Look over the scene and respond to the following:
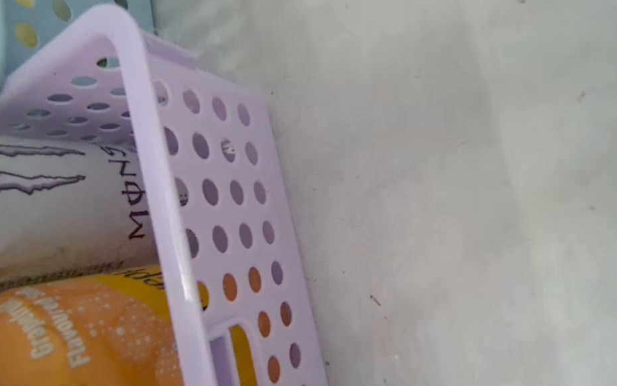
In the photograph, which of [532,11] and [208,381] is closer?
[208,381]

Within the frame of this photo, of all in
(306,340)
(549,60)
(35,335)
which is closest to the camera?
(35,335)

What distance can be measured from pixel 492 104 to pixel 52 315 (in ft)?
0.476

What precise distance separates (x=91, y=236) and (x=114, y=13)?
2.84 inches

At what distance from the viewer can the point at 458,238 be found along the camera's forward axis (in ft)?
0.521

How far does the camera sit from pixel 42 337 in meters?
0.110

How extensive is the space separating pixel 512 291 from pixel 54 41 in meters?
0.167

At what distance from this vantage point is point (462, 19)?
0.517 ft

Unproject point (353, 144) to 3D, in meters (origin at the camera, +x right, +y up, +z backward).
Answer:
(0.018, 0.018, -0.179)

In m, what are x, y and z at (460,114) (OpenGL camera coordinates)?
(0.054, 0.026, -0.158)

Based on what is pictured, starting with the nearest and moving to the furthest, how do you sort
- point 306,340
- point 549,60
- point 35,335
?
point 35,335
point 549,60
point 306,340

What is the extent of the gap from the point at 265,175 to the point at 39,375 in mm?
94

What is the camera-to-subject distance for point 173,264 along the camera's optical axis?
0.116 meters

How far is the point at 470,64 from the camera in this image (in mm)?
156

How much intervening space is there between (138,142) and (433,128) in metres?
0.100

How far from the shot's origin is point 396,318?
17.1 cm

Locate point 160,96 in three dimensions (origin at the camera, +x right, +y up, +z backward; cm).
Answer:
(-4.1, 2.5, -12.6)

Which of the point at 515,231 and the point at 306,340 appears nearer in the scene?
the point at 515,231

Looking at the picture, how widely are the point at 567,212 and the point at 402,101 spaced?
0.218 ft

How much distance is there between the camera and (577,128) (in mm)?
140

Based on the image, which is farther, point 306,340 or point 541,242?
point 306,340

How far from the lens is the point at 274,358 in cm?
14.8

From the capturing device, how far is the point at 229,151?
15.7cm
